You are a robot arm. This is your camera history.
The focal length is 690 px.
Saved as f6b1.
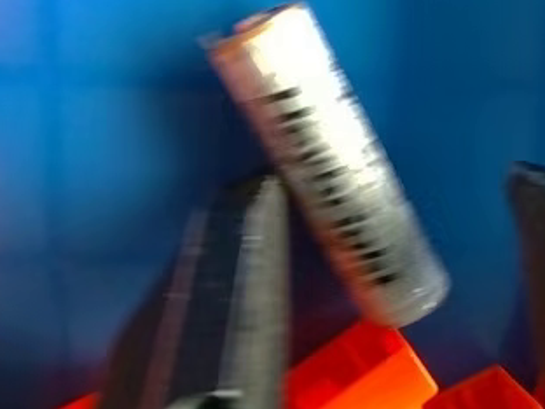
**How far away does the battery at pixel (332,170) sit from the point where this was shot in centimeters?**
~9.4 cm

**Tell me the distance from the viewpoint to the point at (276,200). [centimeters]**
~9.2 cm

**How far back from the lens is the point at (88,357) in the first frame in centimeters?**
~11.1 cm

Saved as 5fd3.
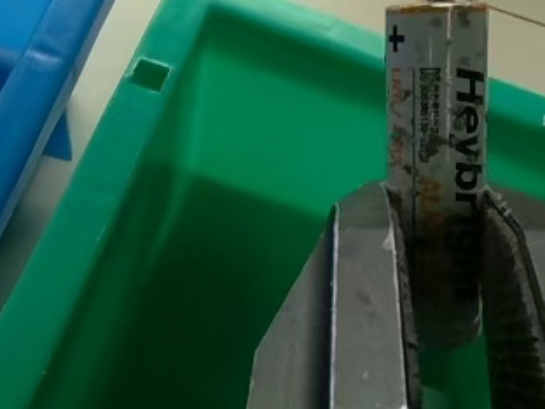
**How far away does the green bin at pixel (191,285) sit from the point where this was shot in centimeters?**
~21.2 cm

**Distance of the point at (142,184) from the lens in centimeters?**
~16.3 cm

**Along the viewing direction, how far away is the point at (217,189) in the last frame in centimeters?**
~22.3 cm

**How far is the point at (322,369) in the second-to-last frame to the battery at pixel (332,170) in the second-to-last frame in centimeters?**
~3.4 cm

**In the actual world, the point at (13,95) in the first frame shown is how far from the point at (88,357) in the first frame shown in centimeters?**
~4.2 cm

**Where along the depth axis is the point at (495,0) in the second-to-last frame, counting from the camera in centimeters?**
~10.3 cm

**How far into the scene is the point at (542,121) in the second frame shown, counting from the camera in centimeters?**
~17.5 cm

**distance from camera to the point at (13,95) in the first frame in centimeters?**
~9.9 cm

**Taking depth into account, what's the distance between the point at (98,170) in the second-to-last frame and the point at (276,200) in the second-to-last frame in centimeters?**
~2.9 cm

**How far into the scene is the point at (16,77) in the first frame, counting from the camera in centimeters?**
~9.8 cm

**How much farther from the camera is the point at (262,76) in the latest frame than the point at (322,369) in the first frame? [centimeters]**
8.0 cm

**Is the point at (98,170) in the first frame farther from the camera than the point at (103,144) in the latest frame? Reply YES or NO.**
NO

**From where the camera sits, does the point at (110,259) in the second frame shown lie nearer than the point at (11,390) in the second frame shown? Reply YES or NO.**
NO

